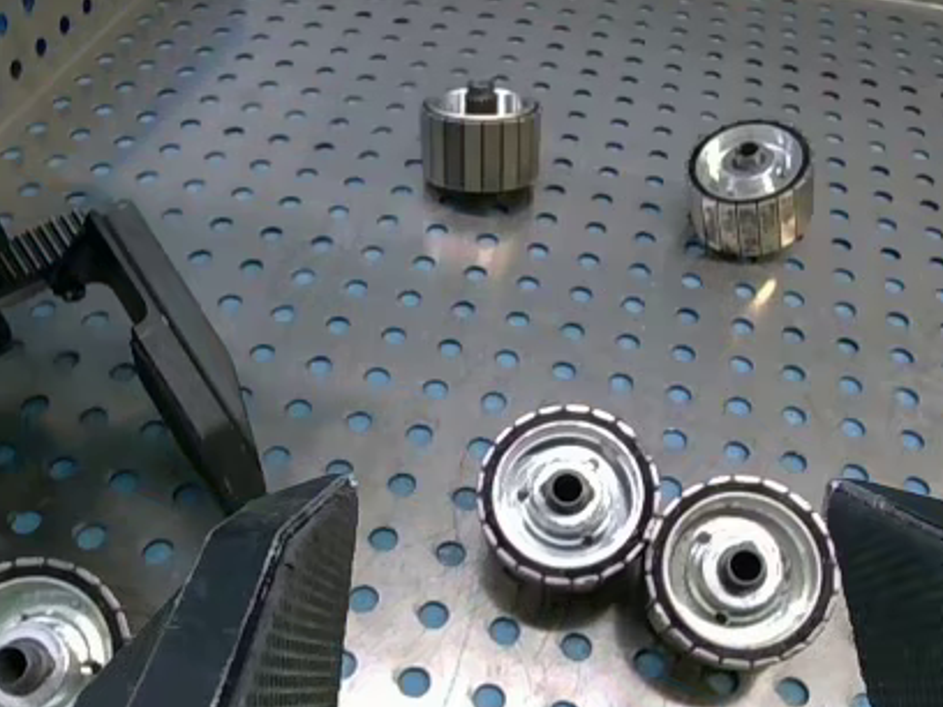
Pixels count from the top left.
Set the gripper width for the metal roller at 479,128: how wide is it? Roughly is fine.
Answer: 4 cm
